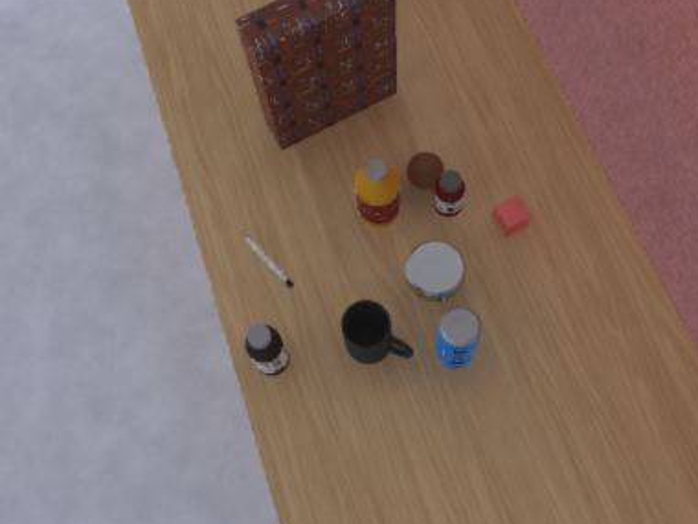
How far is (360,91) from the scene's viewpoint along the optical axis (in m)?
1.346

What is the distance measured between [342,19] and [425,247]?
0.347 meters

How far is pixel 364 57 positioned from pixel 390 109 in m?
0.152

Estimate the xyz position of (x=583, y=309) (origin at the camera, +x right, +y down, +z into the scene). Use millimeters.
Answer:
(331, 66, 1281)

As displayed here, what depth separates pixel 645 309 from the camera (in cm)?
127.6

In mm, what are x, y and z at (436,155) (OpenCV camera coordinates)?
(130, -159, 1324)

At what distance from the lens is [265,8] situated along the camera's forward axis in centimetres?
114.4

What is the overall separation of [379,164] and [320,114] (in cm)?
18.1

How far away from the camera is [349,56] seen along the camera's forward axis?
1.242 metres

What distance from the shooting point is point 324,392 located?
1.263 m

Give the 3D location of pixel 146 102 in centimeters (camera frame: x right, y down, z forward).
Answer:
(-51.5, -40.6, 222.5)

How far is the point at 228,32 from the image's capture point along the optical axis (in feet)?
4.815

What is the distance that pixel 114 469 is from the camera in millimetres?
1932

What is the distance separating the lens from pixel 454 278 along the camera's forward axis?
1269 mm

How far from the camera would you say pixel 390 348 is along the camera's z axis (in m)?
1.250
